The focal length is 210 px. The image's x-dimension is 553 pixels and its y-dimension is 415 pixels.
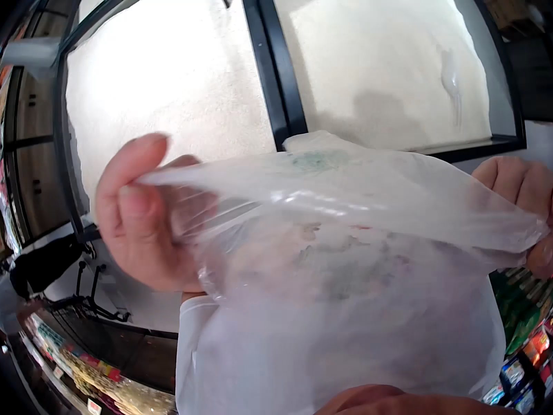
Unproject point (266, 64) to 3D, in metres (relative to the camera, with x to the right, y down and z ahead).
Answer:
(-0.021, -0.266, 0.332)

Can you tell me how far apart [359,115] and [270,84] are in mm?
252

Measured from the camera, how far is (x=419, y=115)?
44.9 cm

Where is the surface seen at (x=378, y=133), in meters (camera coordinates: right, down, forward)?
(0.260, -0.190, 0.478)

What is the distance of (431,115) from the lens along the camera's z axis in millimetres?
446

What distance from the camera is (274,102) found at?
0.356 metres

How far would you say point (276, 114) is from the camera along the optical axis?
364 mm

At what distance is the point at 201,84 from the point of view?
1.491 feet

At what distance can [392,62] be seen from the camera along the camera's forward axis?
0.429 meters

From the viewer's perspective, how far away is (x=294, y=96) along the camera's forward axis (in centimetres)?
35.2

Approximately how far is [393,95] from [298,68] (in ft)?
0.859

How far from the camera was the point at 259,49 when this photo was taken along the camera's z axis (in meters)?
0.324

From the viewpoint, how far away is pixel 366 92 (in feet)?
1.481

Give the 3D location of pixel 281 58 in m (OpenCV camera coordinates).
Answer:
(0.005, -0.277, 0.328)
